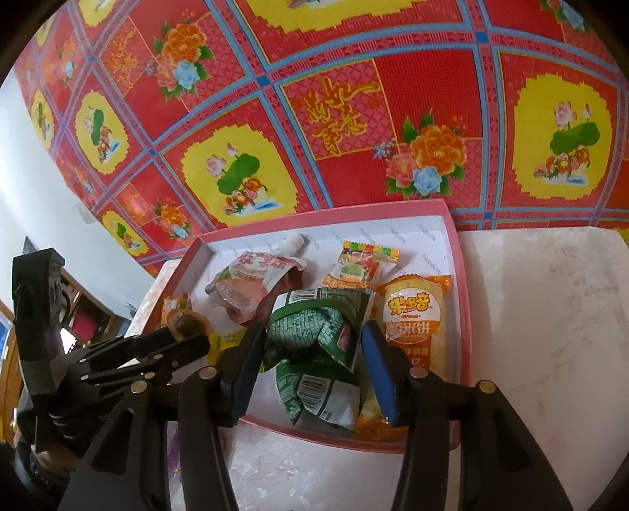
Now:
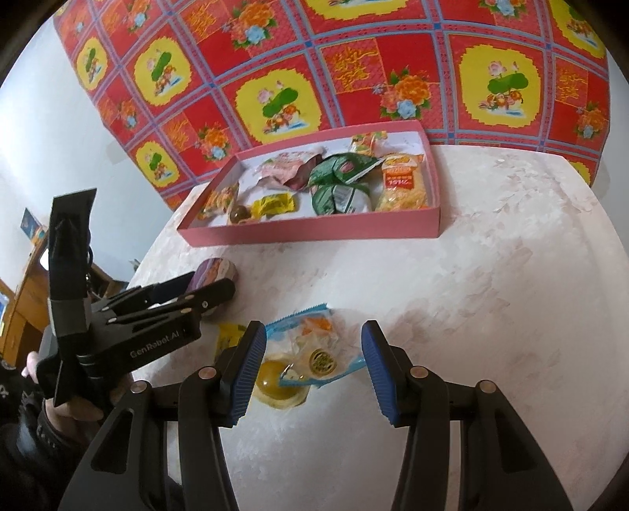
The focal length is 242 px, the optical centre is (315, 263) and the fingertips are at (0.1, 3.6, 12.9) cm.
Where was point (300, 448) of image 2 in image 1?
out of view
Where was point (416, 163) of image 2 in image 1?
[439, 306]
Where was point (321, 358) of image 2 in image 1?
out of view
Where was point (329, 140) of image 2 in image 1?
[312, 226]
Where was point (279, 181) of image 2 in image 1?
[235, 316]
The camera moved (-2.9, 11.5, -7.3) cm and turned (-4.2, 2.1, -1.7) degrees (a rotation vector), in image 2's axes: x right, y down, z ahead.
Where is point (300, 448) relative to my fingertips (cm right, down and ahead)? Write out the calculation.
Match in image 1: out of view, so can't triangulate
Depth by eye ≈ 11.6 cm
Right of the camera ≈ -0.9 cm
Down from the camera ≈ 11.3 cm
Offset = (right, down, depth) − fingertips = (-0.9, 11.3, 11.6) − (0.1, 3.6, 12.9) = (-1.0, 7.7, -1.3) cm
If I closed now, would that point be between the fingertips? no
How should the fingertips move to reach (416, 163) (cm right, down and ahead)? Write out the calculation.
Match in image 1: (439, 306)
Lens distortion: too large to triangulate
Depth by eye ≈ 20.1 cm
Right of the camera ≈ 9.7 cm
Down from the camera ≈ -9.5 cm
Offset = (right, down, depth) − fingertips = (9.7, -9.5, 20.1) − (0.1, 3.6, 12.9) = (9.6, -13.1, 7.2) cm
If I closed now, would that point be between the fingertips? no
